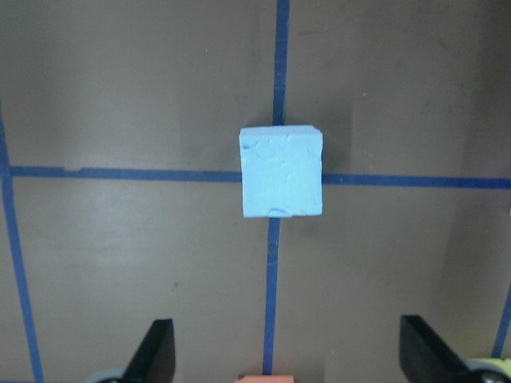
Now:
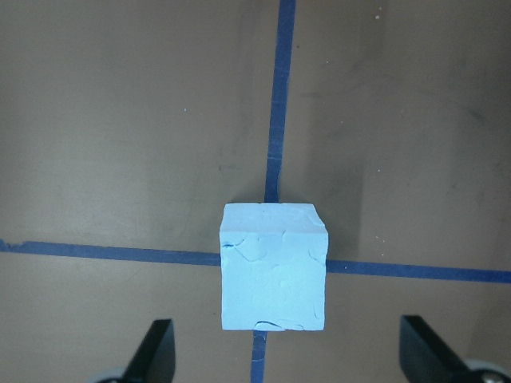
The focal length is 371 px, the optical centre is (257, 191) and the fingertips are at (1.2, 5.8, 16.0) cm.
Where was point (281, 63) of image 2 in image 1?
[282, 7]
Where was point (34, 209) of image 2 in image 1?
[88, 140]
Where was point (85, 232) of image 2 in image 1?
[129, 158]
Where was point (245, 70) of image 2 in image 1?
[253, 15]
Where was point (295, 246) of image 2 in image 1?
[297, 146]
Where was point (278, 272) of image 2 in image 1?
[285, 168]
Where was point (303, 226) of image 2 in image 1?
[304, 132]
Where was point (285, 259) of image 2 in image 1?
[290, 156]
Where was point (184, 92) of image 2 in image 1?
[205, 35]
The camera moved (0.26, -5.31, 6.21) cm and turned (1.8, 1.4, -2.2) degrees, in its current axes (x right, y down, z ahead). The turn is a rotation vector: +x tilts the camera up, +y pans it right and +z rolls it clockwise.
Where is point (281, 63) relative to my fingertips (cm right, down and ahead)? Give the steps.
In image 1: (282, 7)
Lens distortion: small
Corrected for the turn = (282, 7) rotated by (-1.8, -1.4, 2.2) degrees = (279, 22)
Parallax in y = 22 − 63 = -41 px
Pixels from centre = 22 − 191 = -169 px
Depth = (focal length × move down − pixels from centre × move ahead) ÷ parallax = (371 × (-5.31) − (-169) × 6.21) ÷ (-41) = (-1970.01 − (-1049.49)) ÷ (-41) = -920.52 ÷ (-41) = 22.5 cm
Right of the camera = (x − centre x) × depth ÷ focal length = (281 − 257) × 22.5 ÷ 371 = 1.5 cm
Down from the camera = (y − centre y) × depth ÷ focal length = (63 − 191) × 22.5 ÷ 371 = -7.8 cm
Offset = (right, down, depth) − fingertips = (1.5, -7.8, 22.5) − (1.2, 5.8, 16.0) = (0.3, -13.6, 6.5) cm
If I closed now, would that point be between the fingertips? no
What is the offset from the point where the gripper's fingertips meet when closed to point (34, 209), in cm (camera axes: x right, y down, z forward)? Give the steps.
In image 1: (88, 140)
Lens distortion: small
Corrected for the turn = (88, 140) rotated by (-1.8, -1.4, 2.2) degrees = (80, 145)
Parallax in y = 145 − 209 = -64 px
Pixels from centre = 145 − 191 = -46 px
Depth = (focal length × move down − pixels from centre × move ahead) ÷ parallax = (371 × (-5.31) − (-46) × 6.21) ÷ (-64) = (-1970.01 − (-285.66)) ÷ (-64) = -1684.35 ÷ (-64) = 26.3 cm
Right of the camera = (x − centre x) × depth ÷ focal length = (34 − 257) × 26.3 ÷ 371 = -15.8 cm
Down from the camera = (y − centre y) × depth ÷ focal length = (209 − 191) × 26.3 ÷ 371 = 1.3 cm
Offset = (right, down, depth) − fingertips = (-15.8, 1.3, 26.3) − (1.2, 5.8, 16.0) = (-17.0, -4.5, 10.3) cm
If I closed now, would that point be between the fingertips? no
